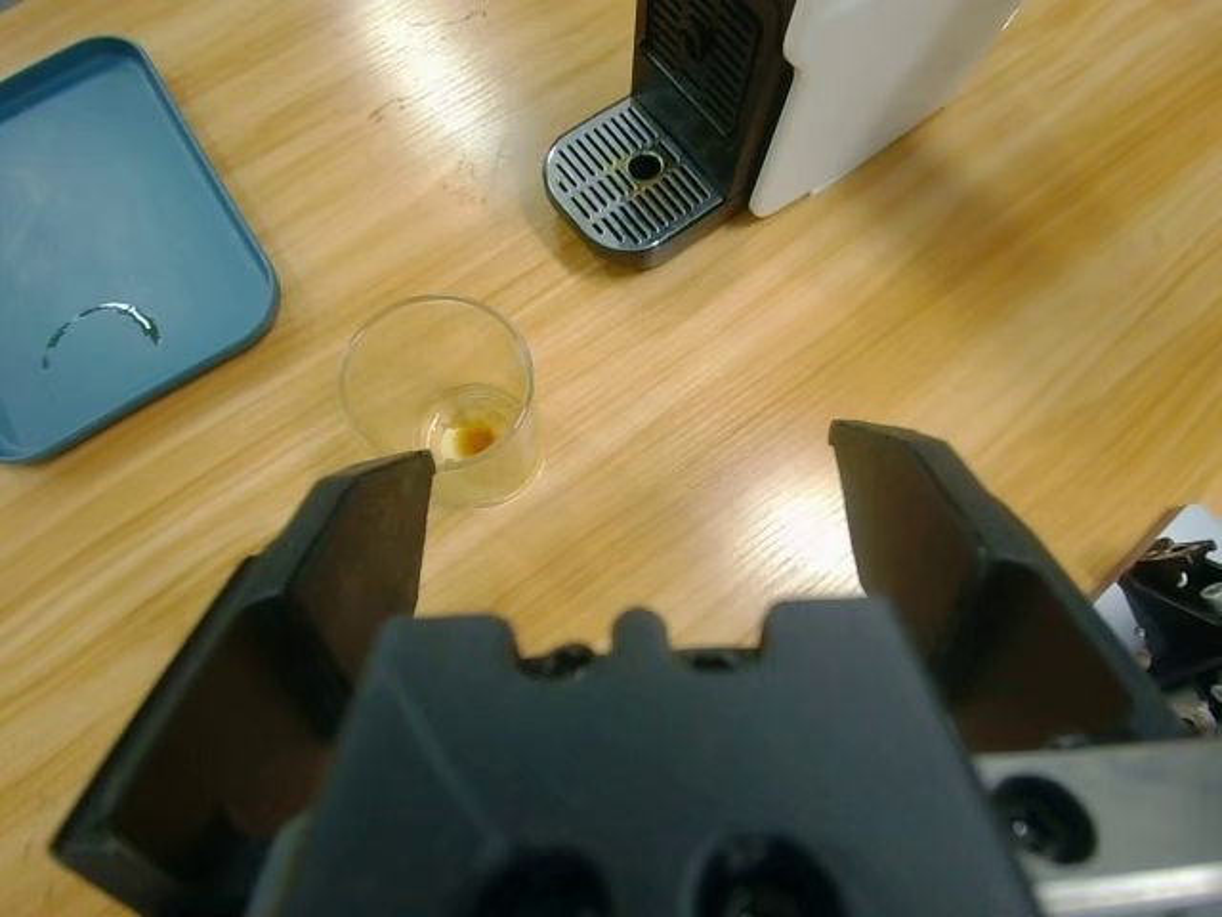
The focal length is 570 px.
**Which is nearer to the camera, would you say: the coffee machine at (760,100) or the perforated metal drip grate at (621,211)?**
coffee machine

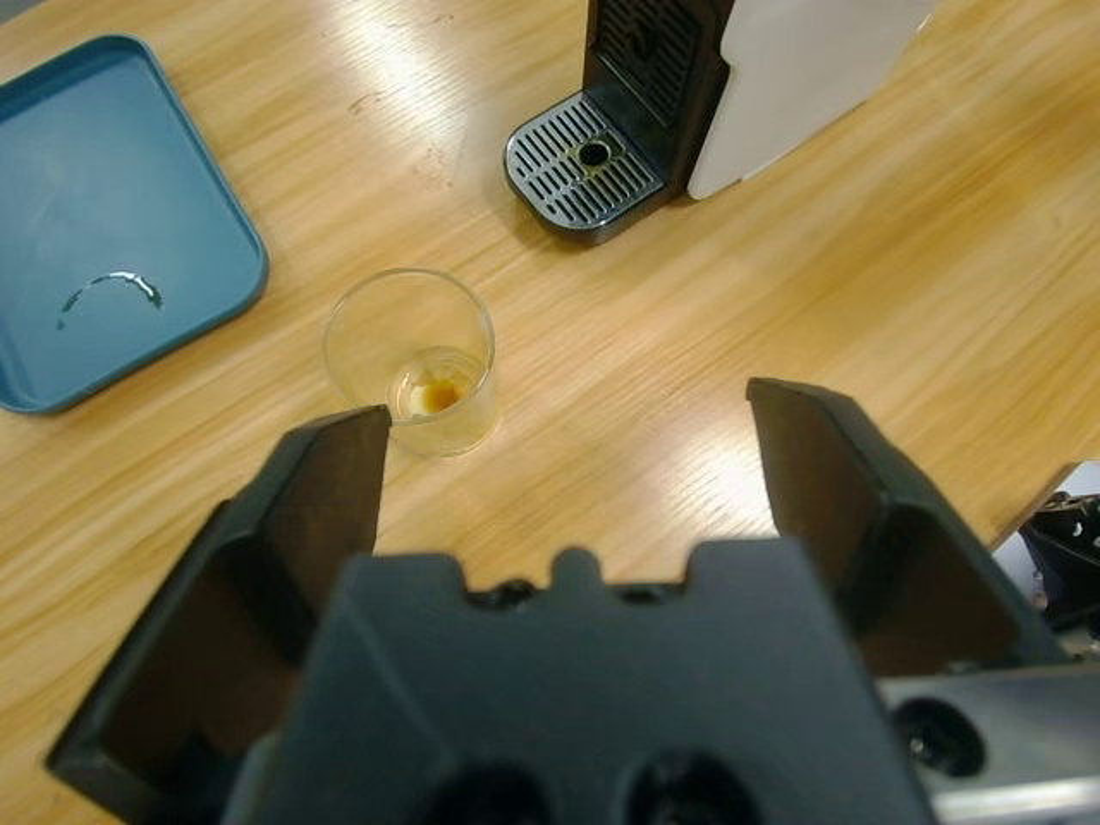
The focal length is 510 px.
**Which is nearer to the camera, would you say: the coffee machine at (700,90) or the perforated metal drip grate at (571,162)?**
coffee machine

